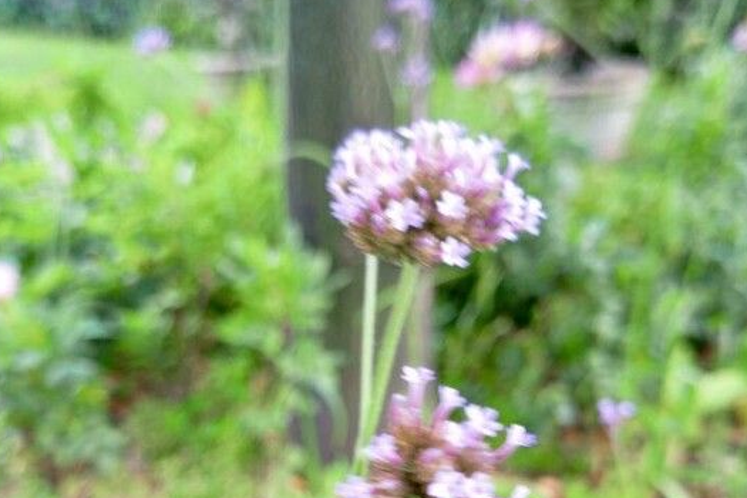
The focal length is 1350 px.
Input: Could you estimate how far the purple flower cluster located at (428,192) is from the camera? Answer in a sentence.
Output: The distance from the camera to the purple flower cluster located at (428,192) is 0.354 meters.
